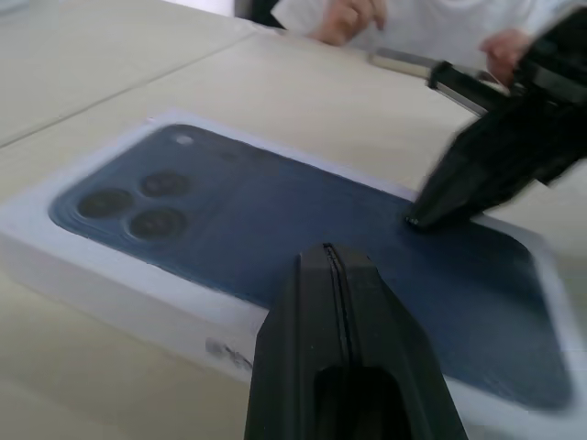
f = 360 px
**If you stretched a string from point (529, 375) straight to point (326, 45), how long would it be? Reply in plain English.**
Around 50.1 centimeters, point to point.

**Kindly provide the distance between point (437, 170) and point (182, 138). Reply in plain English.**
The distance is about 10.5 centimeters.

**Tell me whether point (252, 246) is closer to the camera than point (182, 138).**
yes

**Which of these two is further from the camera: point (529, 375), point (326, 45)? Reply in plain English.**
The more distant is point (326, 45).

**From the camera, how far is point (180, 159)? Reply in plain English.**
Estimated at 14.2 centimeters.

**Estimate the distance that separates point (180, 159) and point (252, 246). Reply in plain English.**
5.5 centimeters

